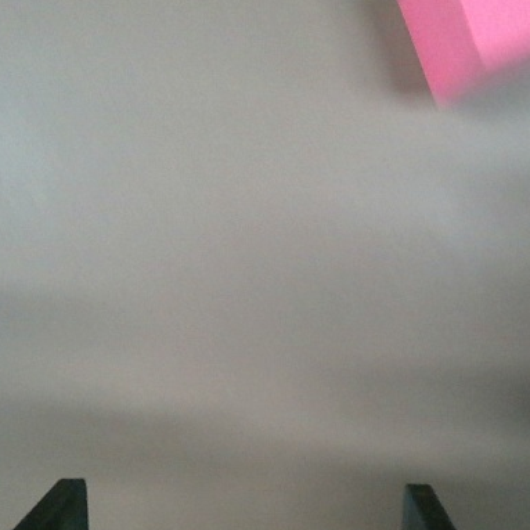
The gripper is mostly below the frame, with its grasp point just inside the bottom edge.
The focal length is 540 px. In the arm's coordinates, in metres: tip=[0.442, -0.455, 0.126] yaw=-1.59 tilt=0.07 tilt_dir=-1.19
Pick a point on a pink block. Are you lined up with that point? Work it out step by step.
Pink block: pixel (476, 21)
Where the gripper would land: (246, 406)
Error right in the picture: about 0.104 m
Error up in the picture: about 0.180 m
Picture right, in the arm's axes = (cos(yaw), sin(yaw)) = (cos(-1.59), sin(-1.59)) = (-0.019, -1.000)
Picture up, in the arm's axes = (-sin(yaw), cos(yaw)) = (1.000, -0.019)
Move = error right * picture right + error up * picture up = 0.104 * (-0.019, -1.000) + 0.180 * (1.000, -0.019) = (0.178, -0.107) m
Goal = tip + move = (0.442, -0.455) + (0.178, -0.107) = (0.620, -0.562) m
Distance to move = sqrt(0.178^2 + (-0.107)^2) = 0.208 m
Lined up (within 0.02 m)? 0.208 >= 0.02, so no
